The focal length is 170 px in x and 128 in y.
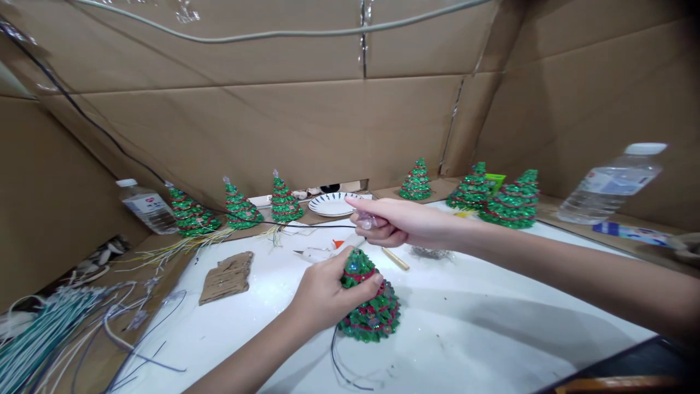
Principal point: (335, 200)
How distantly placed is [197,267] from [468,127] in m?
0.971

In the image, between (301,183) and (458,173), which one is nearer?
(301,183)

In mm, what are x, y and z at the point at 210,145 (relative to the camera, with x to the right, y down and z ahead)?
(-341, -201, 472)

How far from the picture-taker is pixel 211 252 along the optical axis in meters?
0.421

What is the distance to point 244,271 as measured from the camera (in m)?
0.347

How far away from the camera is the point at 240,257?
1.271 feet

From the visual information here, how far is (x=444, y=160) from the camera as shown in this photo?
0.669 m

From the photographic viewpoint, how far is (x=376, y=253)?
0.362 metres

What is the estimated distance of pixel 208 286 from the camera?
1.056 ft

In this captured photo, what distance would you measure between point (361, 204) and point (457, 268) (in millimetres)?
287

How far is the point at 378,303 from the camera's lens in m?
0.196

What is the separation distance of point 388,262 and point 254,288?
255mm

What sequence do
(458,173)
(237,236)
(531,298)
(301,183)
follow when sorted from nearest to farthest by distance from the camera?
(531,298), (237,236), (301,183), (458,173)

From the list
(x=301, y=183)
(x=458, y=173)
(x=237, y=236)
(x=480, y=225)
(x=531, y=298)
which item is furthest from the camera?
(x=458, y=173)

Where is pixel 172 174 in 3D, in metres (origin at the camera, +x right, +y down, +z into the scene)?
(-0.468, -0.099, 0.497)

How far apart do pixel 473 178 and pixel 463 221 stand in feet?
1.313

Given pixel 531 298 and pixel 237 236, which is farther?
pixel 237 236

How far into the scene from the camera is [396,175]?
65.2cm

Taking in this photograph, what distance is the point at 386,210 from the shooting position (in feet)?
0.528

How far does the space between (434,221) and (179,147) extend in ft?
2.047

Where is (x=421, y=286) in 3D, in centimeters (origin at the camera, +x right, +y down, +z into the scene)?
(14.5, 18.9, 28.5)

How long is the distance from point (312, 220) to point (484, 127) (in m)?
0.734
